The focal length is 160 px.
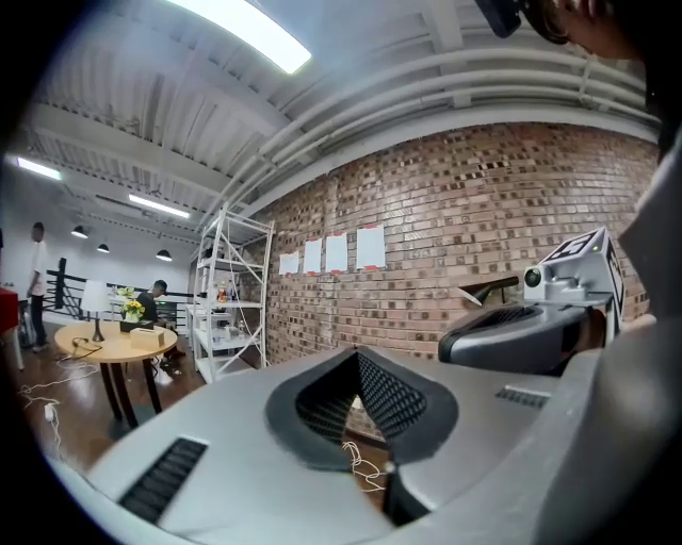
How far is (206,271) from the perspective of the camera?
1976mm

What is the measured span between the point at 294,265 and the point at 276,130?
54.00 inches

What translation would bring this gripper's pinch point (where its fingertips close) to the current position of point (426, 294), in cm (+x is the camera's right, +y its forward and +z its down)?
(41.6, 75.9, 10.0)

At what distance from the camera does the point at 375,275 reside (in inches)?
41.40

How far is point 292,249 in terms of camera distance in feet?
5.068

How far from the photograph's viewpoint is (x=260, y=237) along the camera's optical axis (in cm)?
191.0

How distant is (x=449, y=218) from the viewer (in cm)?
86.1

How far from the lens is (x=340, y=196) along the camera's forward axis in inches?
52.43

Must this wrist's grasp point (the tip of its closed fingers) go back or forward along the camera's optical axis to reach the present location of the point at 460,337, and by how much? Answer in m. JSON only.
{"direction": "back", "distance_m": 0.040}

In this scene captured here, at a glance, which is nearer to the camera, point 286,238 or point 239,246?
point 286,238

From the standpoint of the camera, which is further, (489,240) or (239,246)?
(239,246)

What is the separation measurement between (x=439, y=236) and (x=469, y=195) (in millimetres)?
336

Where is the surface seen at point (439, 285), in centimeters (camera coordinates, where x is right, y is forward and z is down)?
(48.8, 84.0, 10.3)

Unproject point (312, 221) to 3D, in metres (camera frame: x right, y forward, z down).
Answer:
(-0.376, 1.458, -0.432)

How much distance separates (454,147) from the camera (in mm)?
877

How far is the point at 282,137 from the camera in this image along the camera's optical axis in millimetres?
1199

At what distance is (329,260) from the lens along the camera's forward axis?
127.0cm

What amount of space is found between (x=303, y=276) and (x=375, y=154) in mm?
1246

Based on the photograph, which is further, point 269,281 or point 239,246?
point 239,246

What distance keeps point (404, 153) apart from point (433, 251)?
2.713ft

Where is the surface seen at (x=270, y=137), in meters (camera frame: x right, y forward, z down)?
(-0.844, 1.269, -1.330)

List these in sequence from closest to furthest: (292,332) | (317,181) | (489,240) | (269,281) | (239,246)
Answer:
(489,240), (292,332), (317,181), (269,281), (239,246)

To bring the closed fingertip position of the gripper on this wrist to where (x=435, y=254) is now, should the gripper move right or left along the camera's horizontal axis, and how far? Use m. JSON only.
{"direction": "right", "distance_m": 0.472}

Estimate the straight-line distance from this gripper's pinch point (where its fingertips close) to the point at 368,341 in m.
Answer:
0.991

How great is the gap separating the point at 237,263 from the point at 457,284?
185.3 centimetres

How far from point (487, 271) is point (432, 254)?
0.324 metres

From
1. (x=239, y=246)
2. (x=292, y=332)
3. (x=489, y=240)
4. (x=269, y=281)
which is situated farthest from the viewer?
(x=239, y=246)
